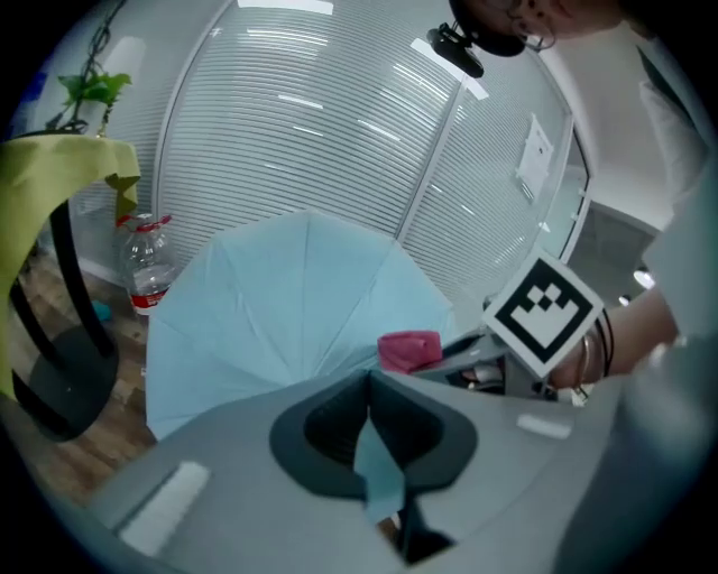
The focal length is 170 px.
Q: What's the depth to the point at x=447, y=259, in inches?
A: roughly 35.5 inches
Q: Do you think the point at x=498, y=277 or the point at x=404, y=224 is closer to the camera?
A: the point at x=404, y=224
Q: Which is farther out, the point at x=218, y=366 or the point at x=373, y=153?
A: the point at x=373, y=153
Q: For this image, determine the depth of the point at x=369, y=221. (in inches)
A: roughly 27.8 inches
